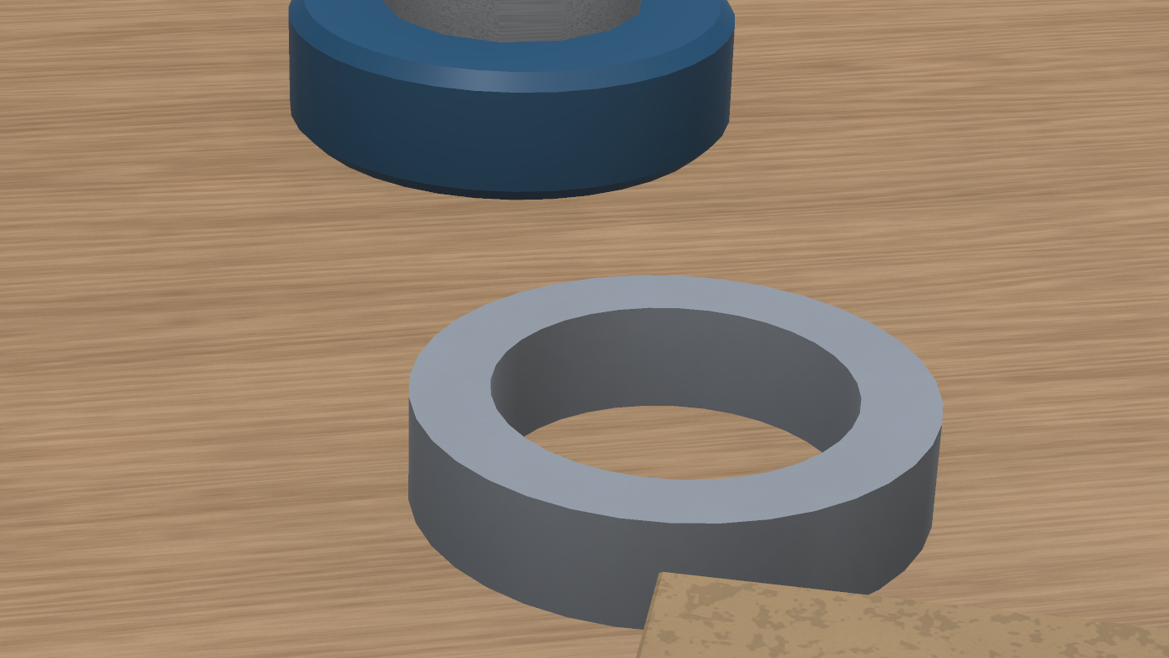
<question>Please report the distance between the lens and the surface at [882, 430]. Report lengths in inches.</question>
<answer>About 22.0 inches.</answer>
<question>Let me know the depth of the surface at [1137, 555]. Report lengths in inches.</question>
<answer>About 22.2 inches.</answer>
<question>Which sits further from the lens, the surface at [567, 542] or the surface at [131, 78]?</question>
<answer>The surface at [131, 78].</answer>
